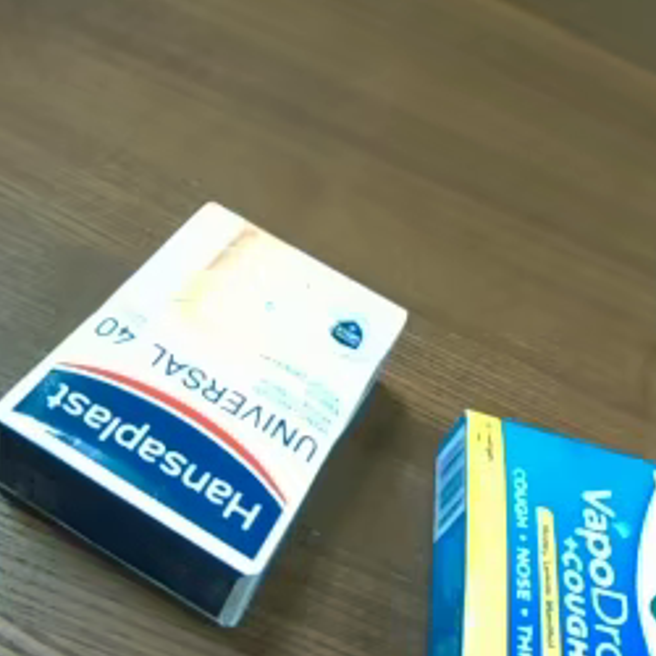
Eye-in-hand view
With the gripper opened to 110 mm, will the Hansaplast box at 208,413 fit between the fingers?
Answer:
Yes.
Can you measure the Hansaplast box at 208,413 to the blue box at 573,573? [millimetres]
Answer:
115 mm or so.
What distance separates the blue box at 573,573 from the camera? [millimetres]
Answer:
Roughly 246 mm from the viewpoint.
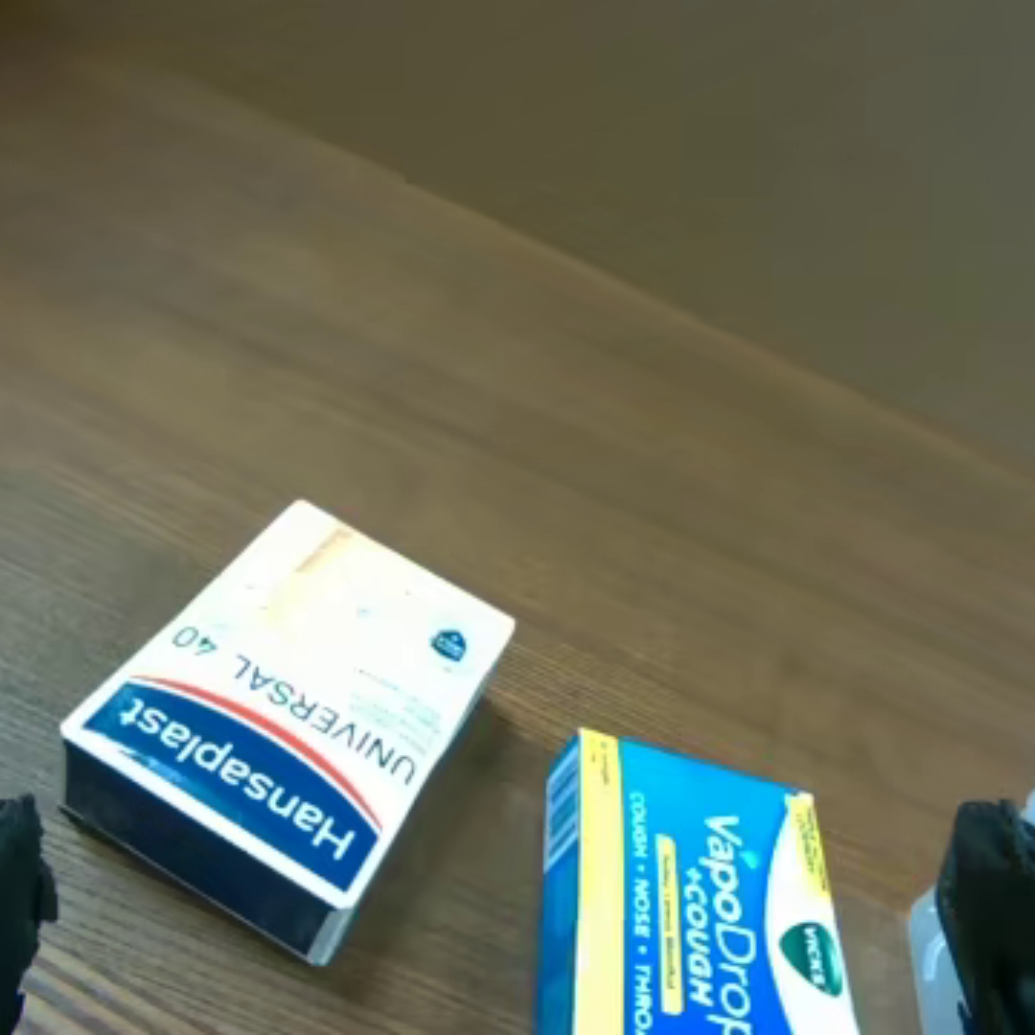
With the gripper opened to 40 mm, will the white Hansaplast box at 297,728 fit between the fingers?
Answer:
No.
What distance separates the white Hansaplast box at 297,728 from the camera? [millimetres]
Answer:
Roughly 232 mm from the viewpoint.
